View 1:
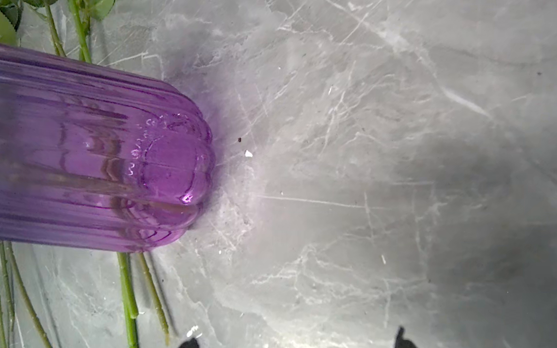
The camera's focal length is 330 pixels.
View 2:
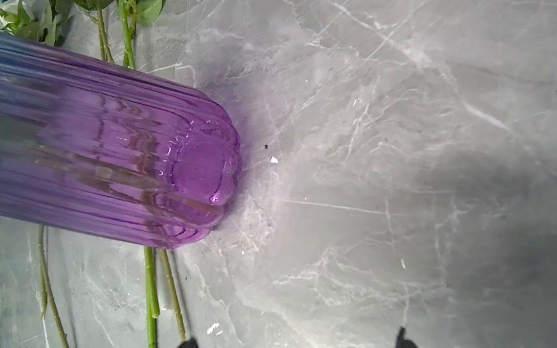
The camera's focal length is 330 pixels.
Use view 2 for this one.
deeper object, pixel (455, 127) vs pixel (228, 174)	pixel (228, 174)
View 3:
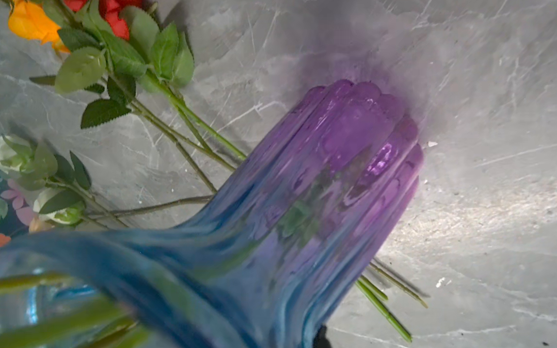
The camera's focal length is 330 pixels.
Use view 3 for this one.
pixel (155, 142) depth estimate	38 centimeters
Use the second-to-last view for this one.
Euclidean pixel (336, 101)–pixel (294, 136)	3 centimeters
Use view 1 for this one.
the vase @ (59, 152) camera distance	16 centimeters
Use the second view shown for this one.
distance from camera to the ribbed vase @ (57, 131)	16 centimeters
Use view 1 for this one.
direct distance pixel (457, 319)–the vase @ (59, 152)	19 centimeters
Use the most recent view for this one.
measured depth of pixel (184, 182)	38 centimeters
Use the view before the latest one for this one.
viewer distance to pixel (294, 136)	21 centimeters
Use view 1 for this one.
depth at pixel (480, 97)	14 centimeters
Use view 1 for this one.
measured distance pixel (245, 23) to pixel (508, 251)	19 centimeters
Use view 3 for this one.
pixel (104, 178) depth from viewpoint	45 centimeters
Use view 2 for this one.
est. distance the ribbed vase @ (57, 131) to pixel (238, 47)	14 centimeters
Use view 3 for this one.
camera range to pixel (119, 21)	28 centimeters
